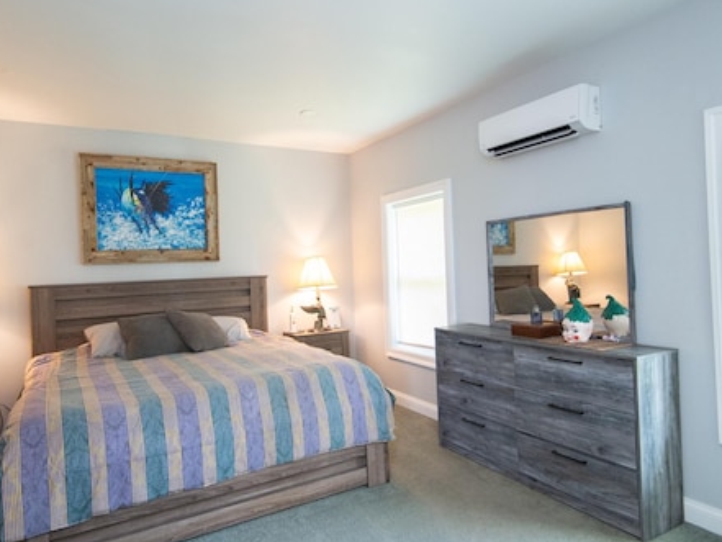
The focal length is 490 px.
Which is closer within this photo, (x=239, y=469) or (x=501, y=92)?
(x=239, y=469)

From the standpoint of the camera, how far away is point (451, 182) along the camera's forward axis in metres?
3.97

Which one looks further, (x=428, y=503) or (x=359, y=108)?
(x=359, y=108)

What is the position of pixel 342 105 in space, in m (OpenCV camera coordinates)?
(-0.14, -1.27, 3.77)

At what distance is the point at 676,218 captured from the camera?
2.48m

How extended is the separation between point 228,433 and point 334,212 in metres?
3.14

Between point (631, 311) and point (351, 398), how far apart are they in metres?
1.62

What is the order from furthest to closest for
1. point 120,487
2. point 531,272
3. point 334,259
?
1. point 334,259
2. point 531,272
3. point 120,487

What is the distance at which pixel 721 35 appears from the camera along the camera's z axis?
2.30m

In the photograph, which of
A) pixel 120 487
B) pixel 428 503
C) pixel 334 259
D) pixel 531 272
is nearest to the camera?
pixel 120 487

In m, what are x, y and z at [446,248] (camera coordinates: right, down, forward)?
(0.70, -0.19, 4.07)

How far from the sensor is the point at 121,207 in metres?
4.22

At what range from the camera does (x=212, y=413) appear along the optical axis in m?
2.50

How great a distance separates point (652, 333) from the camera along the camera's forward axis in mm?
2617

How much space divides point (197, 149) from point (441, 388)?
3059mm

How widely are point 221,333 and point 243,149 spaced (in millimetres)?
1921

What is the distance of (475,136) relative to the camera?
12.2 feet

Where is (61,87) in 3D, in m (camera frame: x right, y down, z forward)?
(-1.97, -1.21, 3.21)

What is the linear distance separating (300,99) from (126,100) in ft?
4.07

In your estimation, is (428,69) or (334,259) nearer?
(428,69)

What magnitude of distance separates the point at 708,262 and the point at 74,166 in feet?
14.7

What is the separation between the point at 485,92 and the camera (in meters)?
3.58

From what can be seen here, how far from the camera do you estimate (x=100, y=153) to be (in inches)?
164
